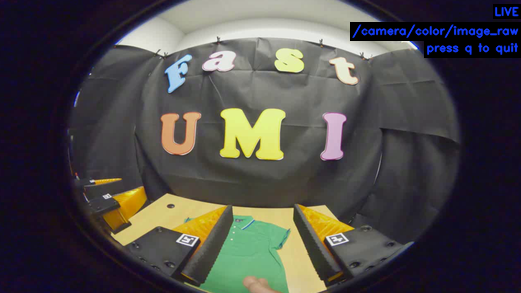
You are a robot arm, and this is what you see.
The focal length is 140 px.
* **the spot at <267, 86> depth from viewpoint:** 28.4 inches
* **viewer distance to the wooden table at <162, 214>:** 19.1 inches
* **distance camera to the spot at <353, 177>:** 28.3 inches
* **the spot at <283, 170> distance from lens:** 28.6 inches
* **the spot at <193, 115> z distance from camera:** 28.1 inches
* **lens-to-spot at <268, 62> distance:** 28.1 inches
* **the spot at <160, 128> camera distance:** 27.5 inches
